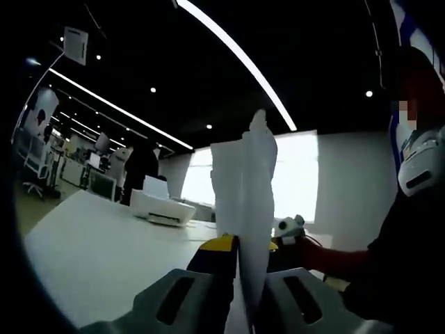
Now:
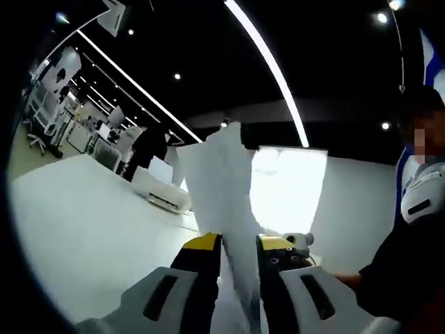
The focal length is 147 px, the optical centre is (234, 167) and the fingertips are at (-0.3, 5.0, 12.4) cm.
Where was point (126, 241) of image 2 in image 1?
[132, 267]
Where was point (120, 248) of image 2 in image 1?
[128, 274]
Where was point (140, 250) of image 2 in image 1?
[147, 273]
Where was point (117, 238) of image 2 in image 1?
[124, 266]
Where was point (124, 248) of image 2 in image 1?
[131, 274]
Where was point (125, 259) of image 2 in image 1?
[133, 283]
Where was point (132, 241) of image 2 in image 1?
[138, 266]
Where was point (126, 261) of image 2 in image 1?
[135, 285]
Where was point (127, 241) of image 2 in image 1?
[133, 267]
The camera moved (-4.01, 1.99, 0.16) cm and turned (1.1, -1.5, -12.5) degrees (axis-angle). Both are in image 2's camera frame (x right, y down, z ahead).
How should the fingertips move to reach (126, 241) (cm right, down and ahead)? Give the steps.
Match in image 1: (132, 267)
Lens distortion: too large to triangulate
Depth by eye ≈ 20.7 cm
Right of the camera ≈ -21.8 cm
Down from the camera ≈ 14.9 cm
Offset = (right, down, depth) - fingertips = (-21.8, 14.9, 20.7) - (-0.3, 5.0, 12.4) = (-21.5, 9.9, 8.3) cm
If I closed now, would that point be between the fingertips? no
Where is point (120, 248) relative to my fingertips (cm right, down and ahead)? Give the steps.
Match in image 1: (128, 274)
Lens distortion: too large to triangulate
Depth by eye ≈ 17.2 cm
Right of the camera ≈ -20.5 cm
Down from the camera ≈ 14.4 cm
Offset = (right, down, depth) - fingertips = (-20.5, 14.4, 17.2) - (-0.3, 5.0, 12.4) = (-20.2, 9.4, 4.8) cm
If I closed now, would that point be between the fingertips? no
